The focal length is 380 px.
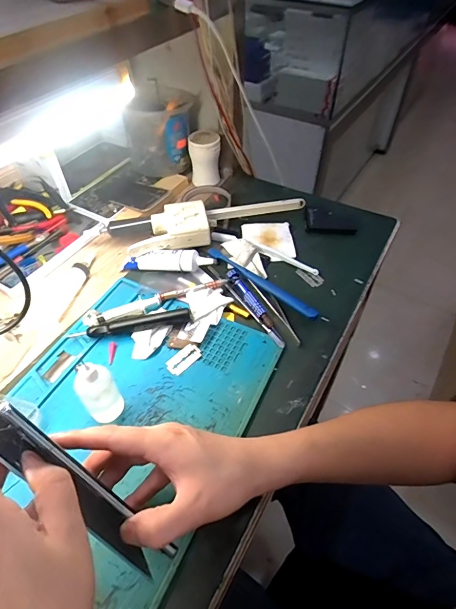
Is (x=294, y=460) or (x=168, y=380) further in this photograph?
(x=168, y=380)

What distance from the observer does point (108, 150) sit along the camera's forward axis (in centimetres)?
78.0

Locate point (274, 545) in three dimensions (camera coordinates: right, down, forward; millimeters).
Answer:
(122, 633, 994)

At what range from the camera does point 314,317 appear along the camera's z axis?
0.469m

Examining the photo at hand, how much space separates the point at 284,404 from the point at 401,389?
1.021 meters

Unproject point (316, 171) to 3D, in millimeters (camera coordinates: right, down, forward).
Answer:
(322, -485, 1376)

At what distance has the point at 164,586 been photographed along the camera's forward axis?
0.303 metres

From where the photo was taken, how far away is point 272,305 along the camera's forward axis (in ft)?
1.626

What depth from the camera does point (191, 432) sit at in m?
0.299

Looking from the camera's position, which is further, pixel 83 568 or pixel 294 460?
pixel 294 460

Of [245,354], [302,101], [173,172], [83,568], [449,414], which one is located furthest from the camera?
[302,101]

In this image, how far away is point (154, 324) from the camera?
1.526ft

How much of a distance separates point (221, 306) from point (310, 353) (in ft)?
0.414

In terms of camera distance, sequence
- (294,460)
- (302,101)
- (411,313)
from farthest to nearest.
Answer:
(411,313) > (302,101) > (294,460)

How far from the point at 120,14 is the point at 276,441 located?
0.421m

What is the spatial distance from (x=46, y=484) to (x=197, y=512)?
99mm

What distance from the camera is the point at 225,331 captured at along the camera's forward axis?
0.473 meters

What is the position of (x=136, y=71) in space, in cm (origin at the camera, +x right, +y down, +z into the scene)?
(-16.6, -42.2, 68.7)

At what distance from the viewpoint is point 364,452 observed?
1.077 ft

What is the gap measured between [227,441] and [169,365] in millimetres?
158

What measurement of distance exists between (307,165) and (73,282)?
108.6 cm

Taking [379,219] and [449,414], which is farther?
[379,219]

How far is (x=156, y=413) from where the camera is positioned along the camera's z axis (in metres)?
0.404
